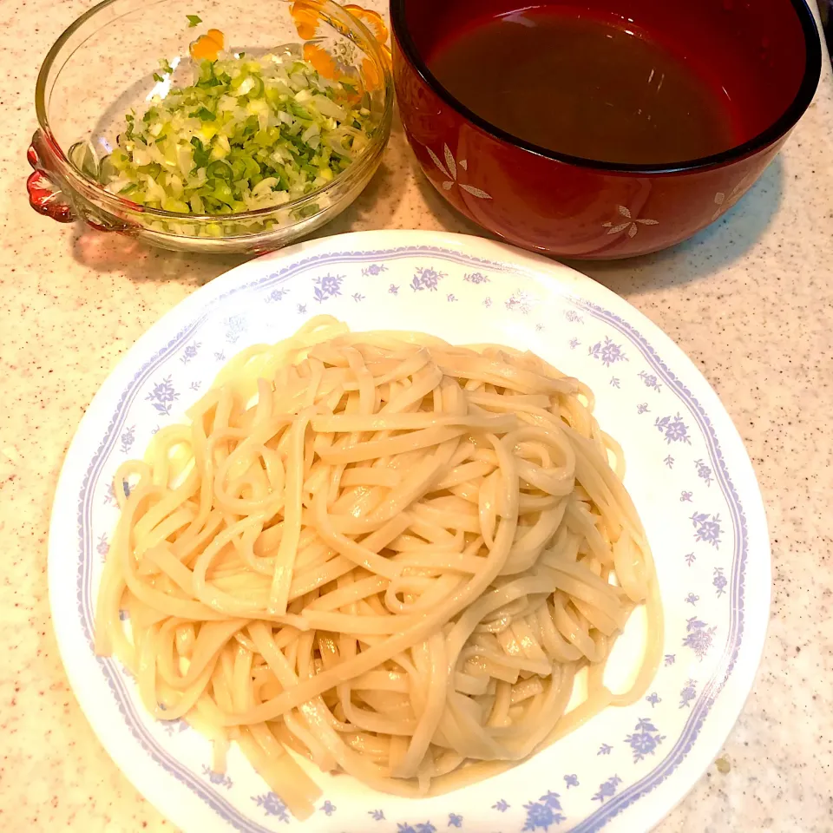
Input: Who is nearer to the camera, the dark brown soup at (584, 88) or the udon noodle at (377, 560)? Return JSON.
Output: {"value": "udon noodle"}
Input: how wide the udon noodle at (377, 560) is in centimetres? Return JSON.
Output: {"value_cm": 16.1}
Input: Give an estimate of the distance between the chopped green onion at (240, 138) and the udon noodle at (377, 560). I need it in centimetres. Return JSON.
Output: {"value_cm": 15.8}
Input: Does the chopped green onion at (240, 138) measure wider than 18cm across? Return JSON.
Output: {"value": false}
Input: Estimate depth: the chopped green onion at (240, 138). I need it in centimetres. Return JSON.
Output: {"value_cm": 36.6}
